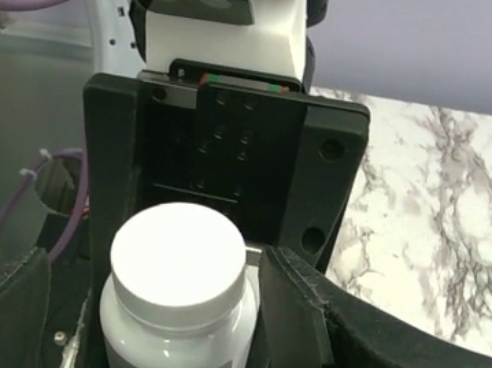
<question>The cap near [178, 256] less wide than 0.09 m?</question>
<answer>Yes.</answer>
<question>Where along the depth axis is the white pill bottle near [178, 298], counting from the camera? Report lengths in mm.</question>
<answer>About 142 mm.</answer>
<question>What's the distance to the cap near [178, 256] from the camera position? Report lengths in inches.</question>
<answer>About 6.0 in.</answer>
